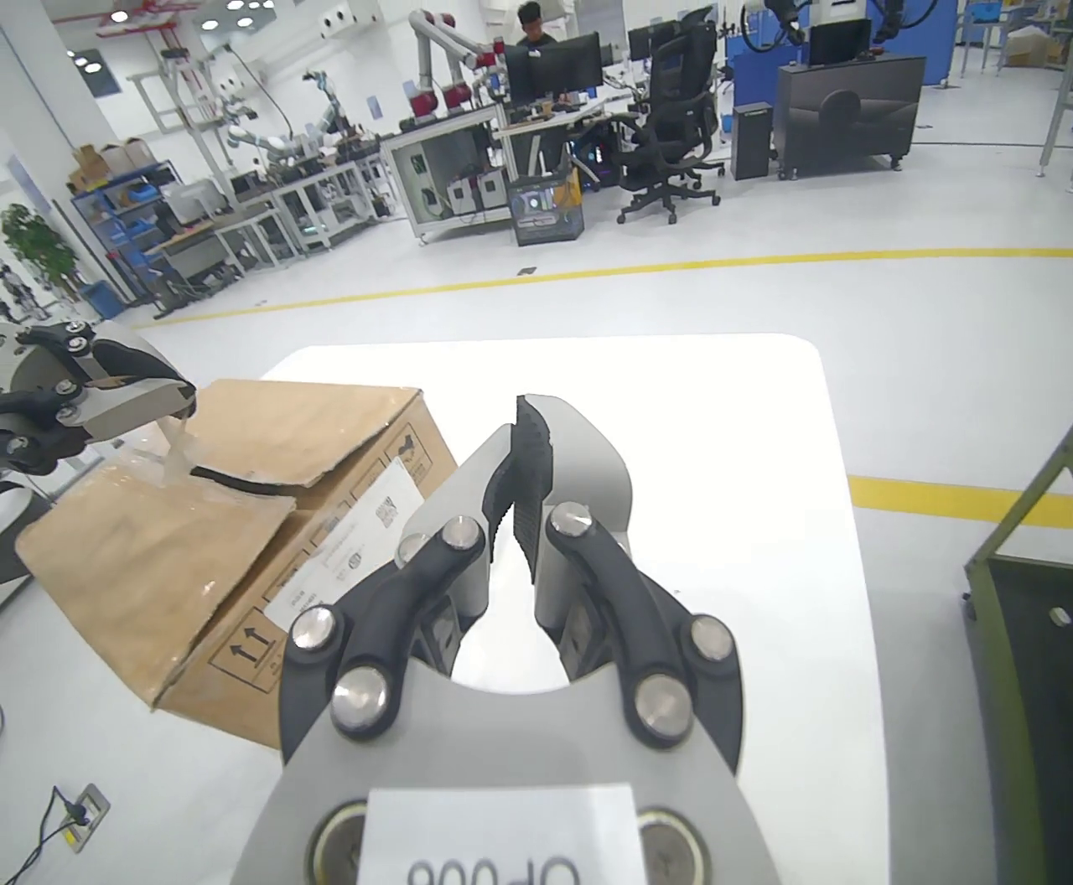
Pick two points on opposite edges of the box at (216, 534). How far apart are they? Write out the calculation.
Physical span ~ 24.8 cm
Opposite edges: (123, 681), (312, 384)
Span in pixels = sqrt((312 - 123)**2 + (681 - 384)**2) = 352 px
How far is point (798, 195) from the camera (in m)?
2.533
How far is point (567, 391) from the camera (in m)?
0.542
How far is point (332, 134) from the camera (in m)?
4.843
